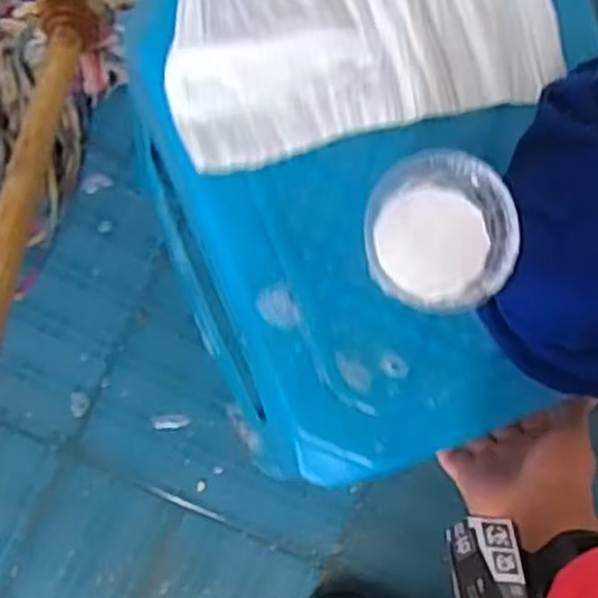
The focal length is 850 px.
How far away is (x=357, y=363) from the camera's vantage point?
0.469m

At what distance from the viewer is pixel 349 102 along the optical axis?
471 millimetres

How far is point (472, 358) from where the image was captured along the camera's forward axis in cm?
46.9

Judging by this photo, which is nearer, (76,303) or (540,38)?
(540,38)

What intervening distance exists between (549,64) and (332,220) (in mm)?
148

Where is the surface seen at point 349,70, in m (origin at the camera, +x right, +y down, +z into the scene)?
(0.028, -0.120, 0.475)

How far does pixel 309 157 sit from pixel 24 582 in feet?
2.081

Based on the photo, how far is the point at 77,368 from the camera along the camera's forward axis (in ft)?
2.991

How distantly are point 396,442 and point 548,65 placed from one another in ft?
0.736

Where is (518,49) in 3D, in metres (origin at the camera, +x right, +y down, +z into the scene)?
(0.121, -0.135, 0.481)

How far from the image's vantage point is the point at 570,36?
0.484 metres

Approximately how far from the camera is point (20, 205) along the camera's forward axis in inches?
26.33

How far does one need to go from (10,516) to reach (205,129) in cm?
59.0

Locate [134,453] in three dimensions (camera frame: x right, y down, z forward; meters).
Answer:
(-0.172, 0.164, 0.894)

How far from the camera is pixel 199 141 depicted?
18.01 inches

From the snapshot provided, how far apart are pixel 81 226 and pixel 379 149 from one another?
0.507 meters

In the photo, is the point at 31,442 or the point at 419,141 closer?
the point at 419,141

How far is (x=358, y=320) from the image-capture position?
47.1 centimetres

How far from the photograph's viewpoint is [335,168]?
18.66 inches

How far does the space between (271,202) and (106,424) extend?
49.5 cm
